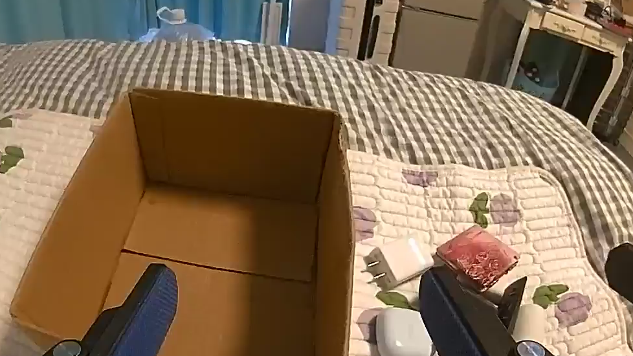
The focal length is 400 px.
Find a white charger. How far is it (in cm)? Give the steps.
Pixel: (402, 259)
Edge pixels: (389, 241), (408, 280)
Size in pixels = √((408 − 389)² + (280 − 241)²) = 43 px
Real size ≈ 4.0 cm
Depth = focal length × real size / size in pixels = 400 × 4.0 / 43 = 37.2 cm
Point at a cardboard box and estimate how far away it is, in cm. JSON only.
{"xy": [233, 192], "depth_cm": 38.3}
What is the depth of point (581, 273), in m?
0.352
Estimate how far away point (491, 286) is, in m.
0.330
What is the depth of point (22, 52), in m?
0.572
